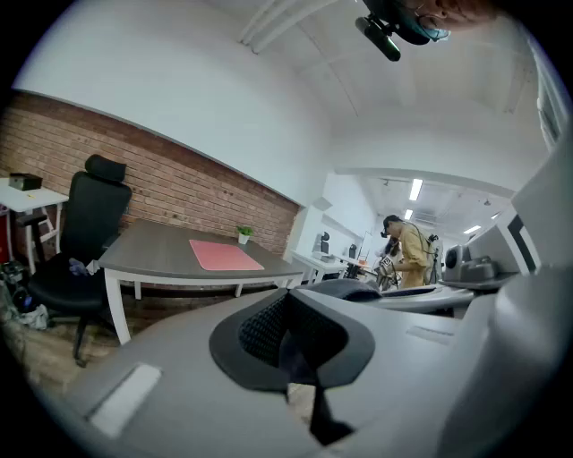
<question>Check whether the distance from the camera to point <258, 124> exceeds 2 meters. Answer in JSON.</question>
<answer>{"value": false}</answer>
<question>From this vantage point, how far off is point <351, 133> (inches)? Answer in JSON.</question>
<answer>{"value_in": 71.6}</answer>
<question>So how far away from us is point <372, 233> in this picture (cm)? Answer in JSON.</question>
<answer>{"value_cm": 557.9}</answer>
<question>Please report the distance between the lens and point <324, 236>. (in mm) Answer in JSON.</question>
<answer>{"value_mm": 2650}</answer>
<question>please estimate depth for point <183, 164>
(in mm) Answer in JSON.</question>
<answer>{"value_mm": 935}</answer>
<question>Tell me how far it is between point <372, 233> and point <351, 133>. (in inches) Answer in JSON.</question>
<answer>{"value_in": 200.9}</answer>
